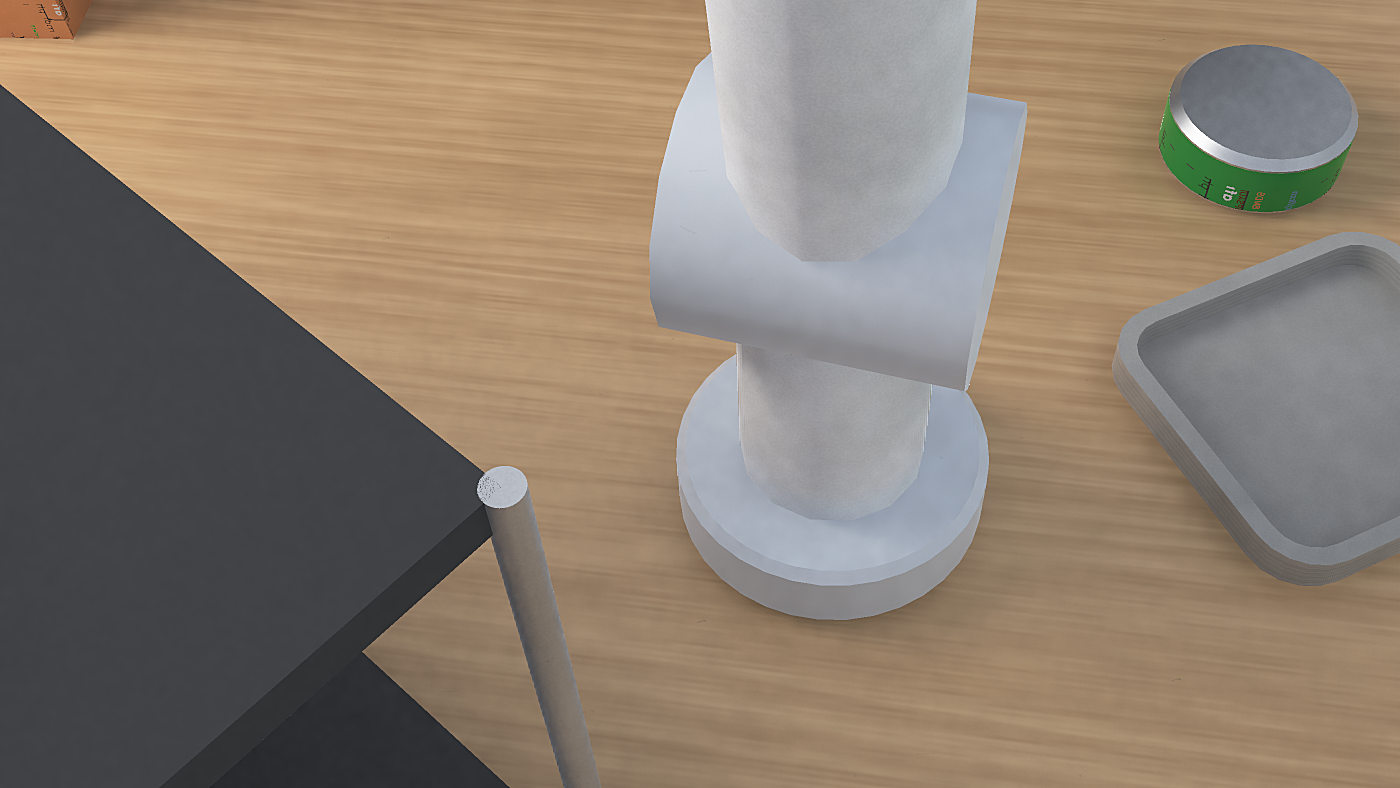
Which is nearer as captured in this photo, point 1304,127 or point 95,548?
point 95,548

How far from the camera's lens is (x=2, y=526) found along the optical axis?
335 mm

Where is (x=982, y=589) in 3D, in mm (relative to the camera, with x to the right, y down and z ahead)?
(112, 77, 610)

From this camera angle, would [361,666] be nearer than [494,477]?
No

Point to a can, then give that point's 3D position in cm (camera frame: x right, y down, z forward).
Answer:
(1257,128), at (25.5, -12.1, 70.5)

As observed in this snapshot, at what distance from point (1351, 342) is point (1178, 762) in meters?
0.218

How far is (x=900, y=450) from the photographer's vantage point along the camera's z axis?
56.7 centimetres

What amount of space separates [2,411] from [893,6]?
0.228 m

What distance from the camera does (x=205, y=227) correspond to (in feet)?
2.446

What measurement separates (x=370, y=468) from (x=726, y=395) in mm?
301

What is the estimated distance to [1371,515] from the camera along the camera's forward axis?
0.619 m

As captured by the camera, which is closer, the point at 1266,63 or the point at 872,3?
the point at 872,3

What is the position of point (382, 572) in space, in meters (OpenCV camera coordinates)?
(-0.067, 0.037, 0.324)

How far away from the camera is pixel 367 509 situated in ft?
1.096

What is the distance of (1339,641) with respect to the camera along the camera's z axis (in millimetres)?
590

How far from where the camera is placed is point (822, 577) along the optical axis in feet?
1.899

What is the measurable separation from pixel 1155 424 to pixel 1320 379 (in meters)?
0.079

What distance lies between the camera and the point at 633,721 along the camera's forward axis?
22.96 inches
